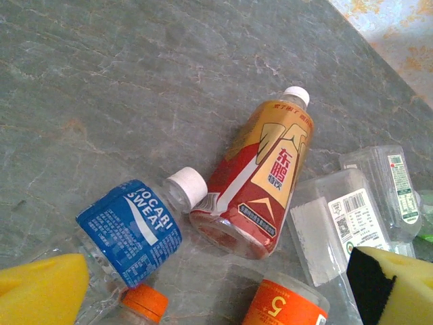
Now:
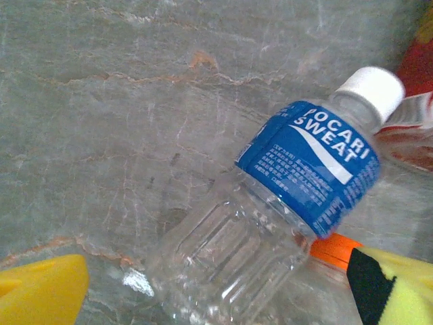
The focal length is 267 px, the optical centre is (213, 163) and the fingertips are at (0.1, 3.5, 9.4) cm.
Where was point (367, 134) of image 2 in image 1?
[176, 212]
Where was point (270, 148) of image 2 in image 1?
[105, 211]
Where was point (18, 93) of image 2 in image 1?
out of view
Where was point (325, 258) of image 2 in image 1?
[135, 306]
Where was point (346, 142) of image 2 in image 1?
[158, 216]
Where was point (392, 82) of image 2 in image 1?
[200, 181]
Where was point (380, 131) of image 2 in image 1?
[192, 211]
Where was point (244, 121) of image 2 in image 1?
[97, 184]
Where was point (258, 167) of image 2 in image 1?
[90, 224]
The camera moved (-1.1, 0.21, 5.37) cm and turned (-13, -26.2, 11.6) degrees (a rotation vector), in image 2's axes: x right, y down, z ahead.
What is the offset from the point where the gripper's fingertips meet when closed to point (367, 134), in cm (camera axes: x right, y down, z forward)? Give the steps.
In image 1: (176, 212)
Lens distortion: small
Without the rotation = (176, 212) rotated by (13, 26.2, -11.6) degrees = (305, 145)
Parallax in x = 305 - 367 = -62 px
Pixels from centre = 305 - 213 = 92 px
Depth = (focal length * move right - pixels from centre * move ahead) / parallax = (267 * (-1.1) - 92 * 5.37) / (-62) = (-293.7 - 494.04) / (-62) = -787.74 / (-62) = 12.7 cm
Right of the camera = (x - centre x) * depth / focal length = (367 - 213) * 12.7 / 267 = 7.3 cm
Down from the camera = (y - centre y) * depth / focal length = (134 - 163) * 12.7 / 267 = -1.4 cm
From the fingertips = (right, down, depth) - fingertips = (7.3, -1.4, 12.7) - (0.1, 3.5, 9.4) = (7.2, -4.9, 3.3) cm
If I closed now, would that point be between the fingertips? no
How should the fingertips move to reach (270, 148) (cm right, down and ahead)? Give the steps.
In image 1: (105, 211)
Lens distortion: small
Without the rotation = (105, 211) rotated by (13, 26.2, -11.6) degrees = (238, 155)
Parallax in x = 238 - 270 = -32 px
Pixels from centre = 238 - 213 = 25 px
Depth = (focal length * move right - pixels from centre * move ahead) / parallax = (267 * (-1.1) - 25 * 5.37) / (-32) = (-293.7 - 134.25) / (-32) = -427.95 / (-32) = 13.4 cm
Right of the camera = (x - centre x) * depth / focal length = (270 - 213) * 13.4 / 267 = 2.9 cm
Down from the camera = (y - centre y) * depth / focal length = (148 - 163) * 13.4 / 267 = -0.8 cm
From the fingertips = (right, down, depth) - fingertips = (2.9, -0.8, 13.4) - (0.1, 3.5, 9.4) = (2.8, -4.3, 4.0) cm
If I closed now, would that point be between the fingertips? no
